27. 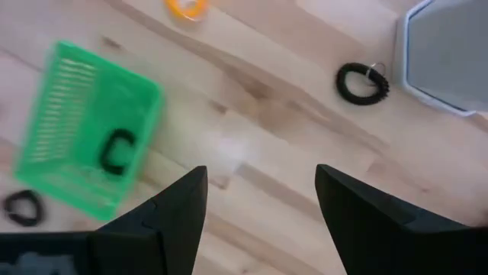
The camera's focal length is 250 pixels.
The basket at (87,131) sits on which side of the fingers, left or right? Left.
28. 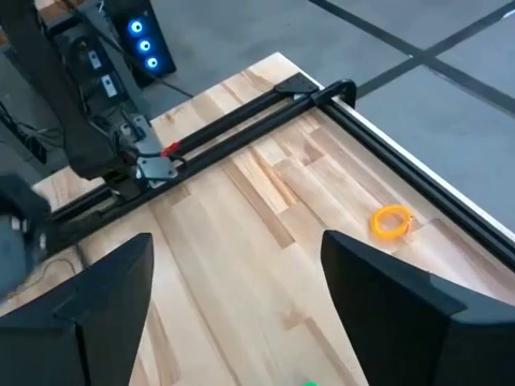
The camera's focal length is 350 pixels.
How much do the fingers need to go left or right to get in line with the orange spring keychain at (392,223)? Right by 23.3 centimeters.
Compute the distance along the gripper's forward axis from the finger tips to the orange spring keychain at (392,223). 33.0 centimeters.
